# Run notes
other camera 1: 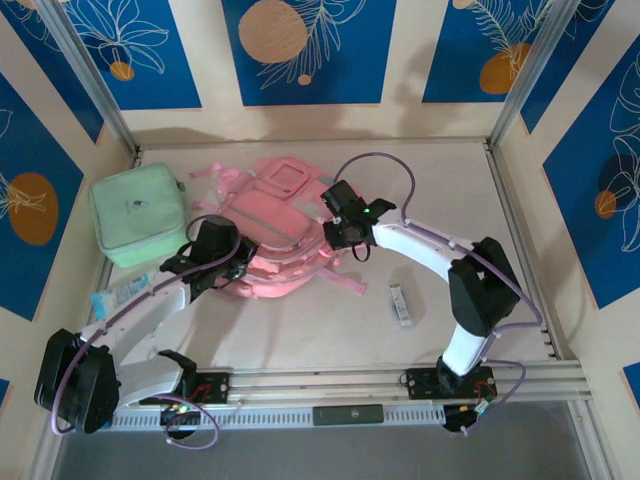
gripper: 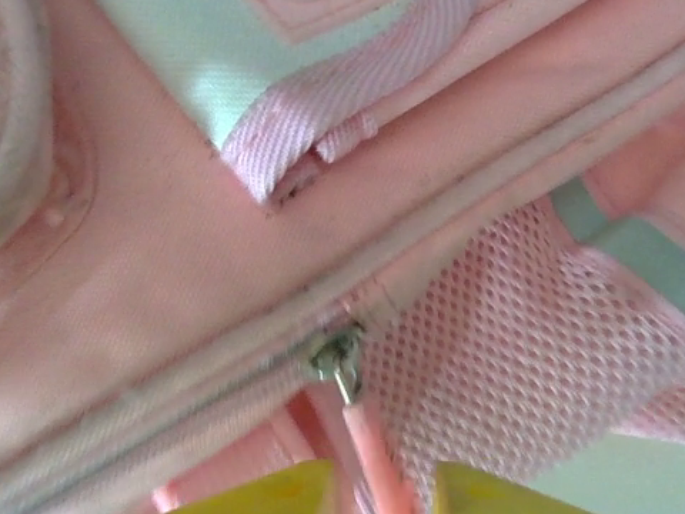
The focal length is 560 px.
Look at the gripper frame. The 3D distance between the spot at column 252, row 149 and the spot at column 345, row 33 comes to 1.1 inches.
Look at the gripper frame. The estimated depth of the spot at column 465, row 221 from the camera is 4.2 inches.
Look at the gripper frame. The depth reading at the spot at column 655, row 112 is 4.5 inches.
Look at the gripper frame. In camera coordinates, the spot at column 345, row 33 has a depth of 4.1 inches.
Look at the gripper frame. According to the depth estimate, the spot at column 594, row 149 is 4.4 inches from the camera.
